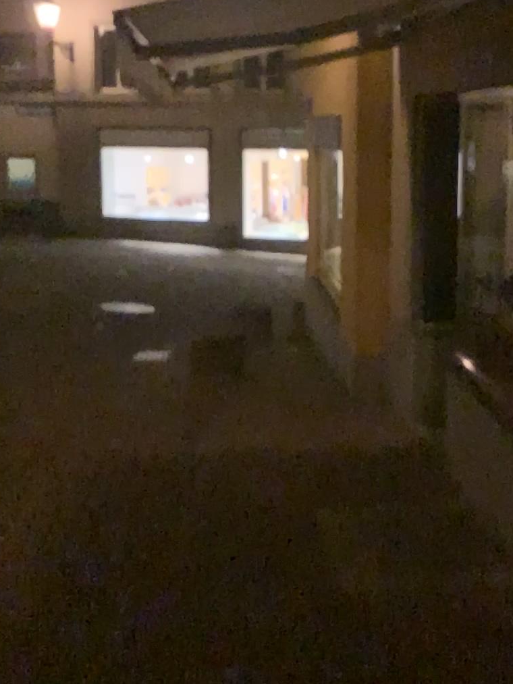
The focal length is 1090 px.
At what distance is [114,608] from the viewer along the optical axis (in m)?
4.23

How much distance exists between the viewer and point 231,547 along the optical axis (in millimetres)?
4788

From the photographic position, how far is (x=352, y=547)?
4706 mm

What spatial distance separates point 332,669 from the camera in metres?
3.65

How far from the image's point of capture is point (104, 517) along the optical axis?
5087 mm
